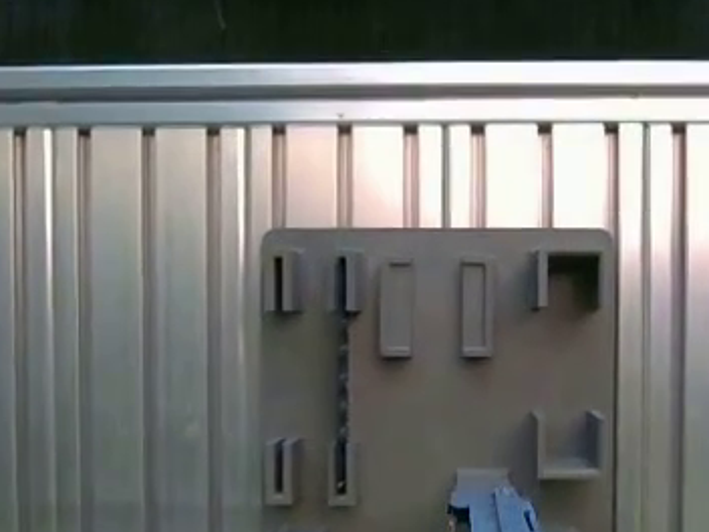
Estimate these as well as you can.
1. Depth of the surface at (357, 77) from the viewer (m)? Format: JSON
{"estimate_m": 0.489}
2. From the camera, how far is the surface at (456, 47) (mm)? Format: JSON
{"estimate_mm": 1323}
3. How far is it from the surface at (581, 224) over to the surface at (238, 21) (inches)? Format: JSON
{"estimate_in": 41.1}
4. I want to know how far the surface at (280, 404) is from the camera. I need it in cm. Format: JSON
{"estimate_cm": 47.4}
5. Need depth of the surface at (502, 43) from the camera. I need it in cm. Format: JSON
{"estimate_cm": 131.2}
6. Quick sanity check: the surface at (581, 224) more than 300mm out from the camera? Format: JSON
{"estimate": true}
